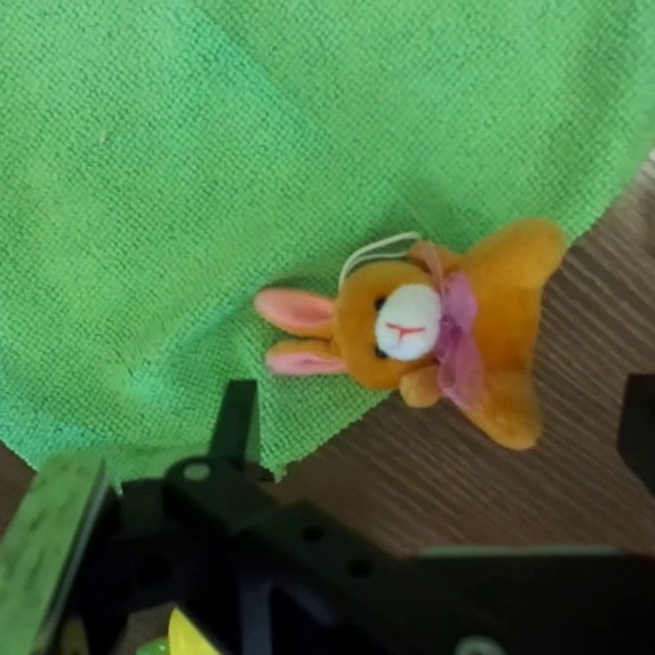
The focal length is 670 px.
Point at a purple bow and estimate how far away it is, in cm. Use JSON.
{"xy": [458, 353], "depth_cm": 17.4}
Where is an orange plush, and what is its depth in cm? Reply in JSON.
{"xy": [425, 328], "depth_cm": 17.5}
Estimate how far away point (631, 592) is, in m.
0.088
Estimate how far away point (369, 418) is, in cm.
22.0
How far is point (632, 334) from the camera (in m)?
0.207
